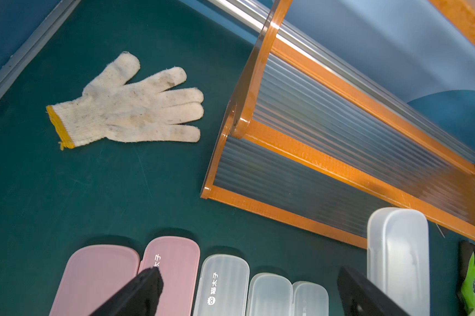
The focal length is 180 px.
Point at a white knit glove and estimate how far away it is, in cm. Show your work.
Pixel: (133, 112)
Edges: (122, 53), (127, 142)
Size in the image = √((127 - 122)² + (142 - 53)²) = 89 px
True size ≈ 14.3 cm
Distance = focal length · true size / size in the image = 180 · 14.3 / 89 = 28.9 cm
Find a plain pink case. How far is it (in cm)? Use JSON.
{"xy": [173, 253], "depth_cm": 25.6}
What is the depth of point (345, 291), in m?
0.083
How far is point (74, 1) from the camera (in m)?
0.303
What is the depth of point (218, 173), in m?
0.306
